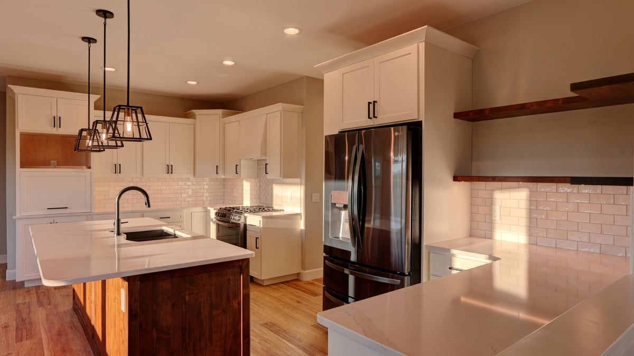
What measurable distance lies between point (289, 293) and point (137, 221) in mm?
1834

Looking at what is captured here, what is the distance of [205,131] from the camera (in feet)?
19.6

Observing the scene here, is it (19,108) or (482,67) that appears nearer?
(482,67)

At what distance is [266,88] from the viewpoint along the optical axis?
18.4 ft

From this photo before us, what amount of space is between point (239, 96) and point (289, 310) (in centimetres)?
356

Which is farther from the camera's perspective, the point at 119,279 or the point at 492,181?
the point at 492,181

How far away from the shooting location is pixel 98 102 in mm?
5402

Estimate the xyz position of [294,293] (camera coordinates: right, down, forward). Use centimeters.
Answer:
(-27, 134, 450)

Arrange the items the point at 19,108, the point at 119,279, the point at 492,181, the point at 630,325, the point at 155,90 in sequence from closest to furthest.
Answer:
the point at 630,325 < the point at 119,279 < the point at 492,181 < the point at 19,108 < the point at 155,90

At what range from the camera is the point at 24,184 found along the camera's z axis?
459cm

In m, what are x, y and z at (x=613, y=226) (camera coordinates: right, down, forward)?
(1.80, 0.29, 2.36)

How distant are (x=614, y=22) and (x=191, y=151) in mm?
5295

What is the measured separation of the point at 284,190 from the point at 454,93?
114 inches

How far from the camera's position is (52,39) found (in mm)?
3602

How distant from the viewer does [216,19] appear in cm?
313

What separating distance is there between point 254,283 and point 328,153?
94.7 inches

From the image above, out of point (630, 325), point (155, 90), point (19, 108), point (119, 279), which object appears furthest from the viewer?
point (155, 90)

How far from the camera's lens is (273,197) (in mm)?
5504

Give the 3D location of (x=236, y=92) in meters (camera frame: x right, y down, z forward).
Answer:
(-1.22, -1.29, 5.88)

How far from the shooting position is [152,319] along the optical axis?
214cm

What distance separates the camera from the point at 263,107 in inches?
218

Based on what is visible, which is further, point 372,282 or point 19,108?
point 19,108

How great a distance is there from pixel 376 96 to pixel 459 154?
789 mm
